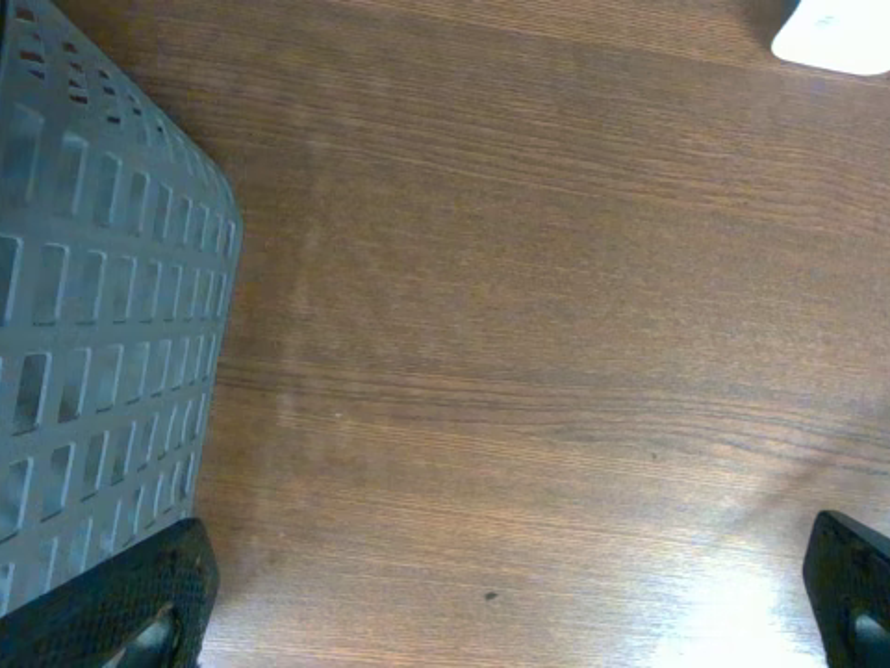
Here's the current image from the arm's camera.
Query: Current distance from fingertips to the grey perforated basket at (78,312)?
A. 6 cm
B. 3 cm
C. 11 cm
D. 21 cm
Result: D
